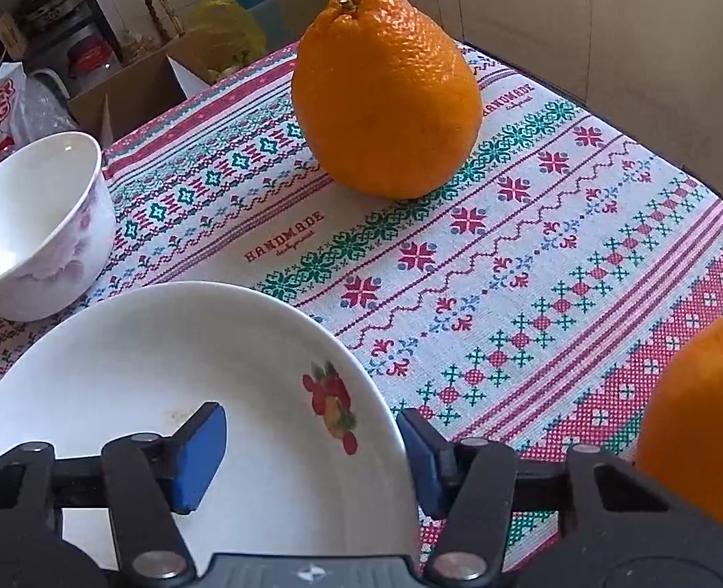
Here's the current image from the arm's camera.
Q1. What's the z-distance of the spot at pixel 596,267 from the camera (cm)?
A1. About 19.3 centimeters

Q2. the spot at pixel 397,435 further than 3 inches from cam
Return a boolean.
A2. True

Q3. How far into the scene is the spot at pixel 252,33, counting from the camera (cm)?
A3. About 110.7 centimeters

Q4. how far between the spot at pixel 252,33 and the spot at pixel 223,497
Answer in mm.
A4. About 1207 millimeters

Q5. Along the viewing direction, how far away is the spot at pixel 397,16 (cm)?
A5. About 17.1 centimeters

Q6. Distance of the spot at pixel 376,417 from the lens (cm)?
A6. About 12.9 centimeters

